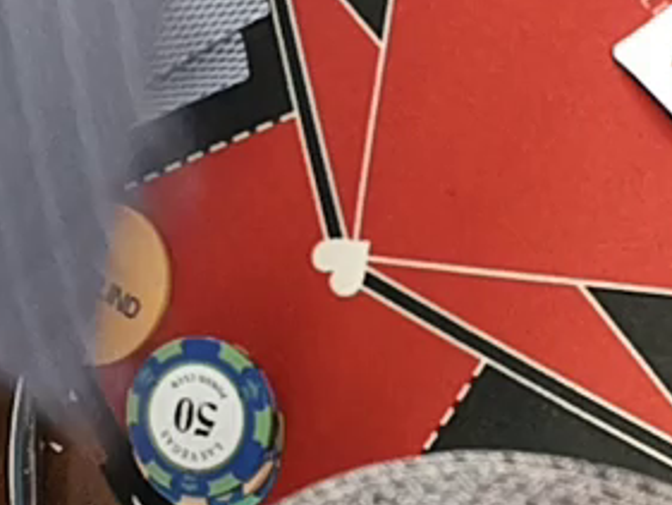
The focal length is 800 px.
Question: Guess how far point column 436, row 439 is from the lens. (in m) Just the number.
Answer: 0.200

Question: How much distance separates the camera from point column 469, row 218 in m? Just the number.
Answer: 0.206

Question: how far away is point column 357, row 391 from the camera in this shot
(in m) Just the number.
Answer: 0.208

